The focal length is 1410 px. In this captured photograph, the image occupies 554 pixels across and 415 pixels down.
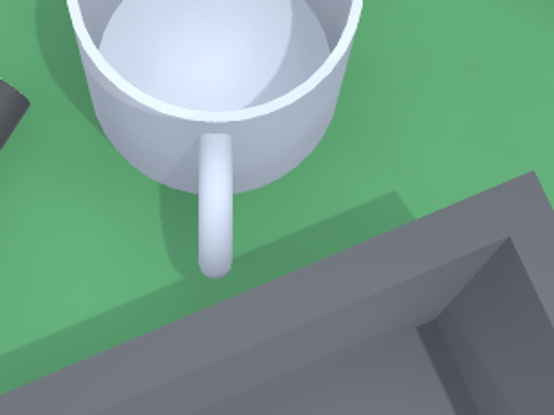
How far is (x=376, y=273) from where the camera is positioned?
1.129 ft

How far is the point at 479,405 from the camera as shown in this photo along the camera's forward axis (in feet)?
1.476

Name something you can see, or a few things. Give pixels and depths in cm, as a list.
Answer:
- mug [213,20]: 48.2 cm

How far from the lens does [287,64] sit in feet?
1.574

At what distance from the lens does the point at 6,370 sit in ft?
1.487
